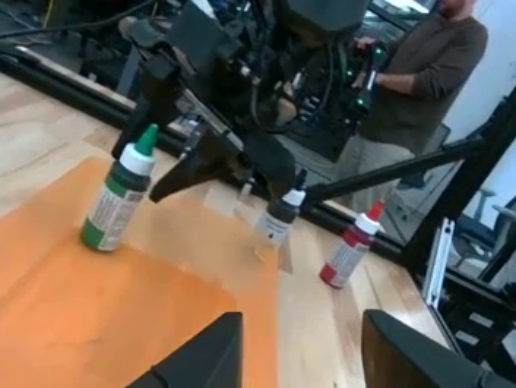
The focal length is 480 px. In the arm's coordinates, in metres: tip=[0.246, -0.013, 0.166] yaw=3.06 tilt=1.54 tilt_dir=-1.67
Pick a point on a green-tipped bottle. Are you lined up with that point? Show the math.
Green-tipped bottle: at (124, 188)
Going straight down, the gripper lands: below the image
Offset right in the image ≈ -0.095 m
Offset up in the image ≈ 0.300 m
Image right, in the arm's axes = (cos(yaw), sin(yaw)) = (cos(3.06), sin(3.06)) = (-0.997, 0.082)
Image up, in the arm's axes = (-sin(yaw), cos(yaw)) = (-0.082, -0.997)
Move = offset right × image right + offset up × image up = -0.095 × (-0.997, 0.082) + 0.300 × (-0.082, -0.997) = (0.070, -0.307) m
Target = tip + move = (0.246, -0.013) + (0.070, -0.307) = (0.316, -0.320) m
Length of the move = √(0.070² + (-0.307)²) = 0.315 m
Lined up (within 0.02 m)? 0.315 ≥ 0.02, so no
